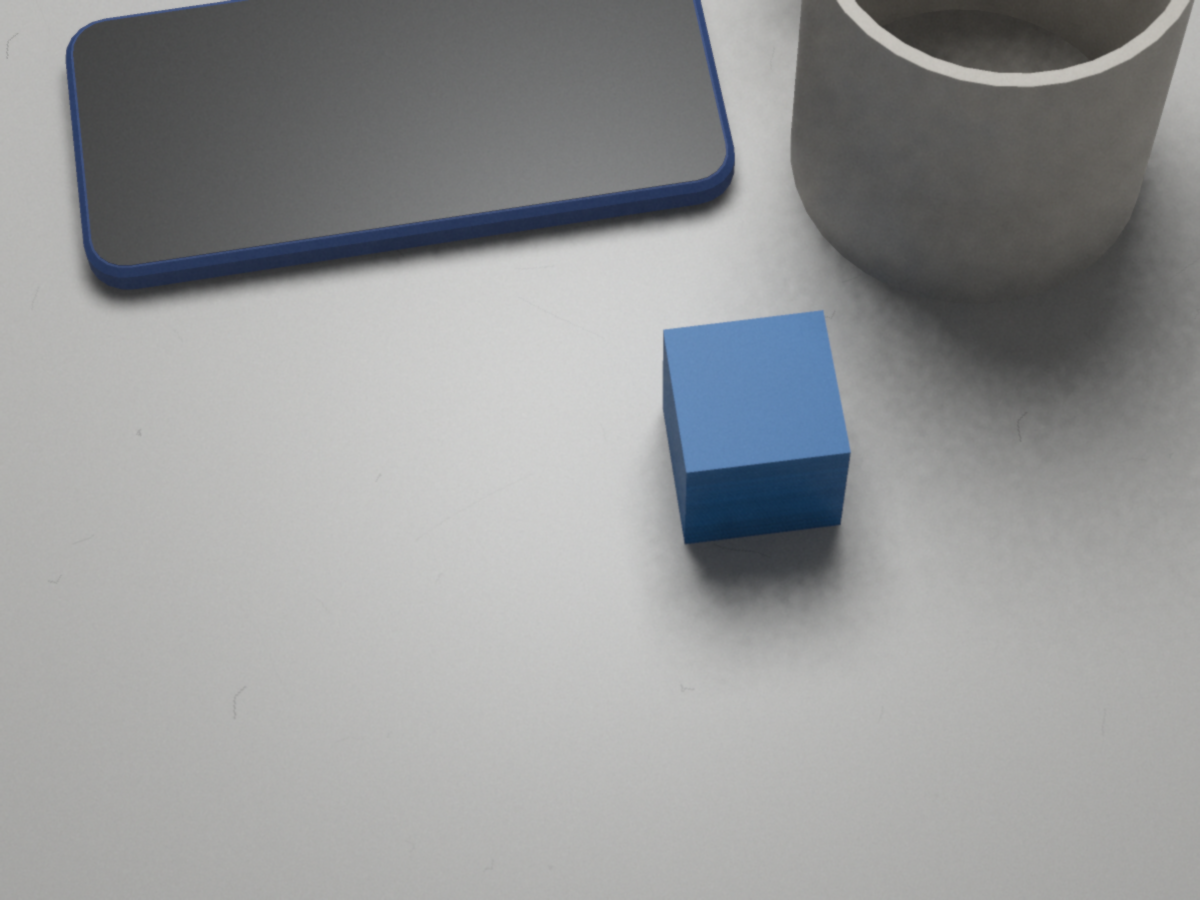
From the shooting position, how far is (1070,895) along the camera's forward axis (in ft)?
1.769

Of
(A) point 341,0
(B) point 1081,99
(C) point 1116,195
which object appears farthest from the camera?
(A) point 341,0

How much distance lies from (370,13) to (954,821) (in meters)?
0.223

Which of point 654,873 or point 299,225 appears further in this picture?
point 299,225

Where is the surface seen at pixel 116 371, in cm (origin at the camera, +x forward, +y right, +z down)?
(59.6, -10.2, -1.7)

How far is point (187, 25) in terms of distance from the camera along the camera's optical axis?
0.627 meters

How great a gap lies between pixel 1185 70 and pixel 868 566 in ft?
0.471

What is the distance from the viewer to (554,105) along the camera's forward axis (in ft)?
2.019

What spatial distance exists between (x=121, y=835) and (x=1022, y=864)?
0.175m

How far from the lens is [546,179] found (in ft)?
1.990

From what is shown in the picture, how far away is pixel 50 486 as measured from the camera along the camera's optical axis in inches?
22.96

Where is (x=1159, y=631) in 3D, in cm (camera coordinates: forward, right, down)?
(56.4, 11.2, 3.6)

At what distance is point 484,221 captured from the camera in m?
0.603

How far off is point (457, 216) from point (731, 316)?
6.3 centimetres

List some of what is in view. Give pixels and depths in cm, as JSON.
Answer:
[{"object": "block", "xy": [754, 426], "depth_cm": 55.1}]

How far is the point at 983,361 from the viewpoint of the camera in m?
0.594

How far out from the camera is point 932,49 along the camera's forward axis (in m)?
0.626
